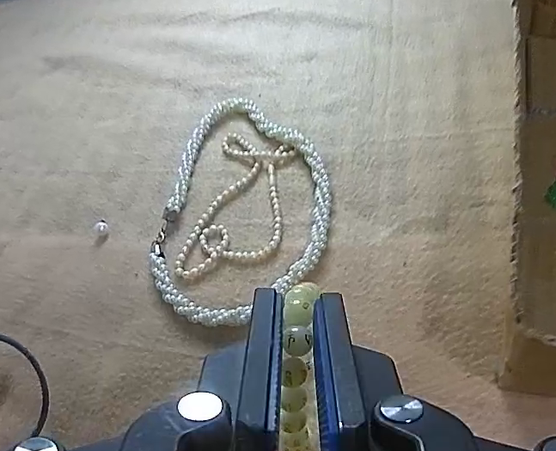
Does the surface at column 34, row 18 fall at a range of less than 30 cm from the camera?
=> no
Compare the depth of the surface at column 333, row 122 and the surface at column 551, row 301. Which is farther?
=> the surface at column 333, row 122
Order the surface at column 238, row 329 and the surface at column 113, row 263 by distance to the camera: which is closest?
=> the surface at column 238, row 329
When you look at this photo, can you tell me which of the two, the surface at column 479, row 316 or the surface at column 469, row 59, is positioned farther away from the camera that took it?
=> the surface at column 469, row 59
If I drew a straight line from the surface at column 34, row 18 to the surface at column 113, row 263, how long would it be?
=> ~41.4 cm
